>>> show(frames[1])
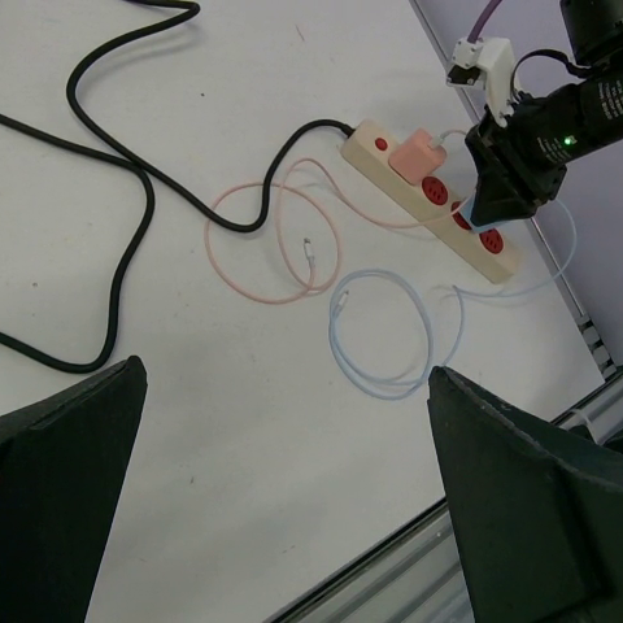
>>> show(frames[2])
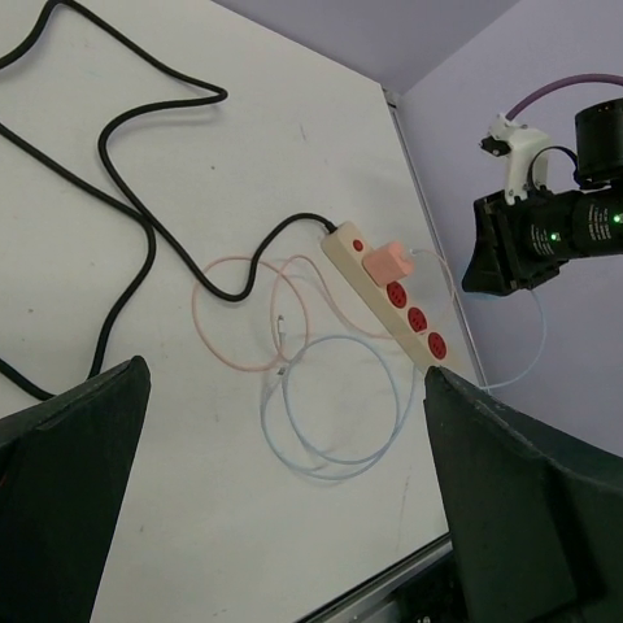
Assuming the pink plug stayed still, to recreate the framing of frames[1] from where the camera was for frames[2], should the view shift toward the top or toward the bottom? Toward the bottom.
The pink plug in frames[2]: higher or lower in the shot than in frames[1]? Lower.
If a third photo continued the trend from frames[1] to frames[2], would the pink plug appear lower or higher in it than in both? Lower.
